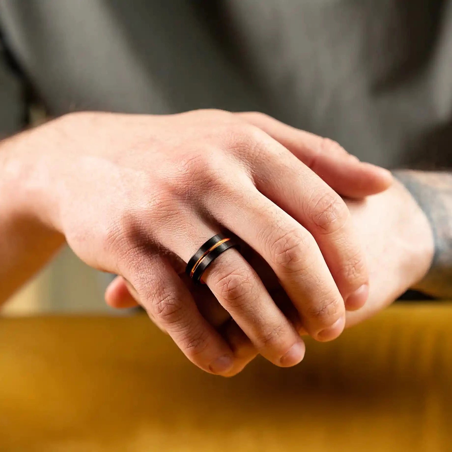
How far away does the spot at (42, 148) sit from the point where this was shot?
=> around 32.6 cm
What's the camera's distance to the ring near (207, 255)?
=> around 26.5 cm
Need depth of the spot at (361, 212) from the camera.
=> around 31.4 cm
